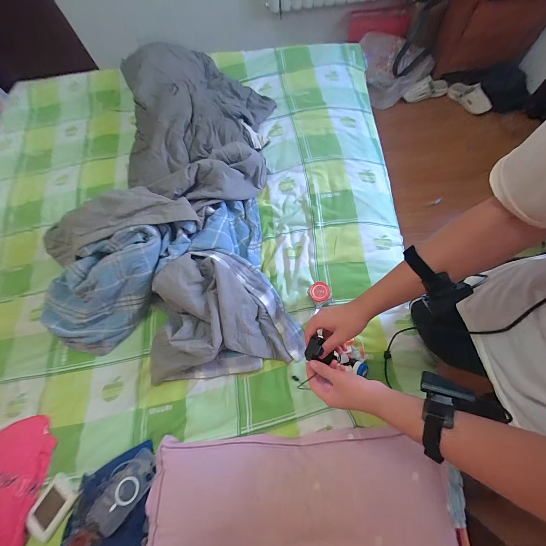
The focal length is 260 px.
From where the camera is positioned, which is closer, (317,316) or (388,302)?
(388,302)

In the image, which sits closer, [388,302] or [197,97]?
[388,302]

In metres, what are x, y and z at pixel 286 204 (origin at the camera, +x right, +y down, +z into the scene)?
(0.052, -0.269, 1.001)

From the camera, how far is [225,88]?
116.1 cm

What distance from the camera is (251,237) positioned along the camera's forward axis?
3.067 feet

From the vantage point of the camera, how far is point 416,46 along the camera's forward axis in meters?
1.646

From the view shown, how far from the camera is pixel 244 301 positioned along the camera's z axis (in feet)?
2.517

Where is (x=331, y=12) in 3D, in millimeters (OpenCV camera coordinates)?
(377, -1664, 1640)

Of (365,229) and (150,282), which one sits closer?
(150,282)

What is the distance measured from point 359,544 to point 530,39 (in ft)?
8.466

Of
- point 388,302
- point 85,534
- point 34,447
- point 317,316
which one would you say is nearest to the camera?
point 388,302

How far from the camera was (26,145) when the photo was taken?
1.156m

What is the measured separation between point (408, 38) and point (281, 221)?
5.497 ft

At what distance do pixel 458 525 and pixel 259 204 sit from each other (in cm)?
106.8

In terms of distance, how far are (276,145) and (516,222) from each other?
95.4 cm

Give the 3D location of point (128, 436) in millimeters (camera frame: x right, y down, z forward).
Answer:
(-414, 468, 732)

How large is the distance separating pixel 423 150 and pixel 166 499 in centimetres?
210.5

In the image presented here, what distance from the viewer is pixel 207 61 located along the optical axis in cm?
115.5

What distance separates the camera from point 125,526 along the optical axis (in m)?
0.618

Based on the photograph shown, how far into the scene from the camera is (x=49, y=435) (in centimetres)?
75.7

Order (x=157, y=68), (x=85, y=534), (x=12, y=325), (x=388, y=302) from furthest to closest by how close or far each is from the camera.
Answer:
1. (x=157, y=68)
2. (x=12, y=325)
3. (x=85, y=534)
4. (x=388, y=302)

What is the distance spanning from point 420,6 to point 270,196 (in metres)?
1.622

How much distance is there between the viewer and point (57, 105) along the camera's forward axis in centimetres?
120.2
